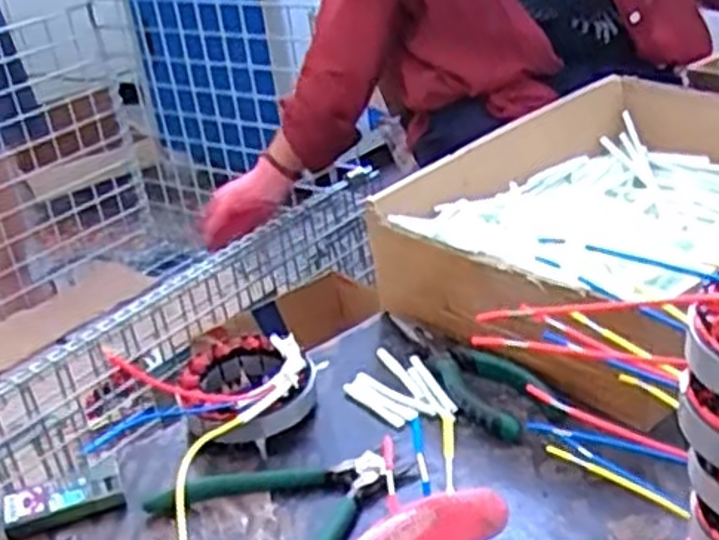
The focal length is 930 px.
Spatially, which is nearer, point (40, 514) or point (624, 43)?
point (40, 514)

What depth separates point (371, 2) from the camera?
117.7 cm

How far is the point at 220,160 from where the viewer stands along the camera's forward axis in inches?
68.23

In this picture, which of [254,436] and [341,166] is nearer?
[254,436]

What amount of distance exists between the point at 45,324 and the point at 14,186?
29.0cm

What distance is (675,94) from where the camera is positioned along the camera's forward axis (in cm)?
80.5

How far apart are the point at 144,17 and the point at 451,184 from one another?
106.8 centimetres

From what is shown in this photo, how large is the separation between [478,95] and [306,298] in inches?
14.10

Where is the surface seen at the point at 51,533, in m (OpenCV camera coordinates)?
(-0.172, 0.148, 0.520)

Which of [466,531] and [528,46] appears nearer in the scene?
[466,531]

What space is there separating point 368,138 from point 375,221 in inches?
27.14

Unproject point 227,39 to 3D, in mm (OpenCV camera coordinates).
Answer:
(-206, -360, 1501)

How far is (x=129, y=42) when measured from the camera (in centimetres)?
173.7

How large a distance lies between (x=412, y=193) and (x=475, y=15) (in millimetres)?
564

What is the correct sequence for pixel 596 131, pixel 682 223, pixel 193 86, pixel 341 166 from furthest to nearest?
pixel 193 86 → pixel 341 166 → pixel 596 131 → pixel 682 223

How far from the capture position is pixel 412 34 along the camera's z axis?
1213mm

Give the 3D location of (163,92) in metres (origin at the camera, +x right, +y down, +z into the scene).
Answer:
(-0.343, -0.310, 1.682)

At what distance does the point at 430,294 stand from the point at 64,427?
584mm

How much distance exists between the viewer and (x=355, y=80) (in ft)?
4.107

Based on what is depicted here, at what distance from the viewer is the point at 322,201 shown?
1.379 meters

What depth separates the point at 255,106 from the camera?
1.524 meters

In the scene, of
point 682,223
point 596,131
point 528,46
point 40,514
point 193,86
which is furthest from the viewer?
point 193,86

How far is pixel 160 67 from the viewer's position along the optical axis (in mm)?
1648
